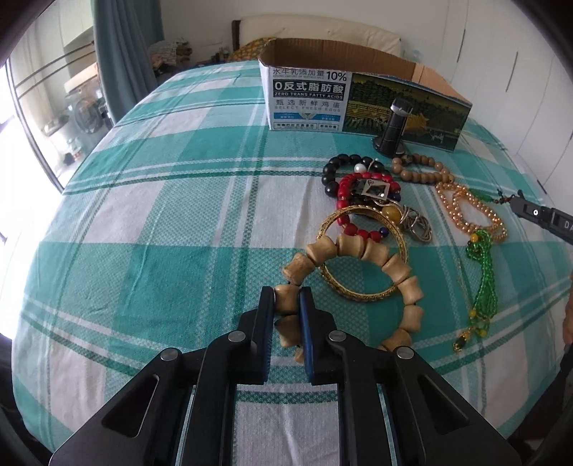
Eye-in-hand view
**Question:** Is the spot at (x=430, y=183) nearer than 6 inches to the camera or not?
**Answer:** No

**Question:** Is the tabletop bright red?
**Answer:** No, the tabletop is a pale blue-green.

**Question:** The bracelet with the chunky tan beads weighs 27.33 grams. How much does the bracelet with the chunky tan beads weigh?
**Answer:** It weighs 27.33 grams.

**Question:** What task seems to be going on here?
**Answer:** Picking up bracelets

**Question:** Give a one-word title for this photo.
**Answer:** Jewelry

